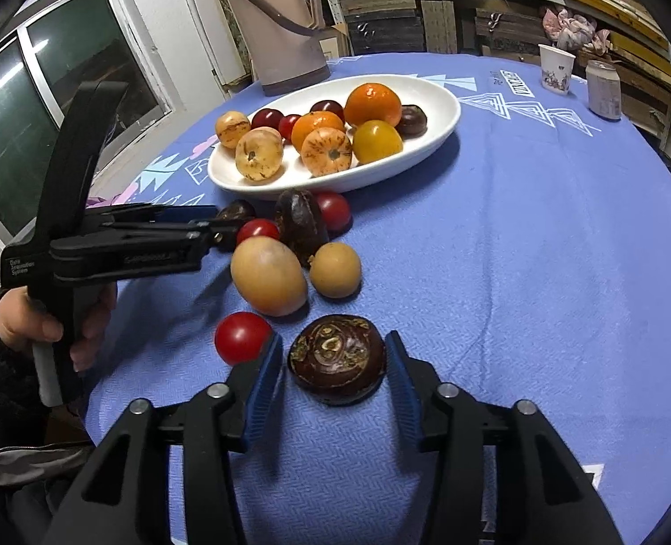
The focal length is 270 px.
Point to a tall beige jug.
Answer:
(283, 37)

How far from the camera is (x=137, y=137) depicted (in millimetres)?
999

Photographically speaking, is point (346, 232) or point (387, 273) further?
point (346, 232)

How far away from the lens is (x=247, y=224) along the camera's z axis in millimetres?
170

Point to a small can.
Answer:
(603, 90)

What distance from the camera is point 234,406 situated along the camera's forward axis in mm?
72

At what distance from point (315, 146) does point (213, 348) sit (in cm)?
15.1

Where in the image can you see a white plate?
(443, 126)

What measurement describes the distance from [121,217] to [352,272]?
16.4 centimetres

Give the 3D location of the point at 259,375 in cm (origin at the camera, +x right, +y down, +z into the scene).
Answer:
(-2.6, 3.6, 8.8)

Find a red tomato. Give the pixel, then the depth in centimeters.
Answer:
[243,336], 11.7 centimeters

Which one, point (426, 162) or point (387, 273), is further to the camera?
point (426, 162)

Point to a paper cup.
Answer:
(556, 68)

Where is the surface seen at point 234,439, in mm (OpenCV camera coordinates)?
(-27, 46, 61)

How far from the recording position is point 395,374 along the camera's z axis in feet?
0.328

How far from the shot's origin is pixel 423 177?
0.196 m

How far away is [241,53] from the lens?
1.216 m

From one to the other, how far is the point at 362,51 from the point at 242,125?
1.339m

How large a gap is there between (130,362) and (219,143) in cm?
24.1

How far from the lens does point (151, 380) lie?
0.463ft

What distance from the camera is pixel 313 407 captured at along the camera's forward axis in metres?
0.116
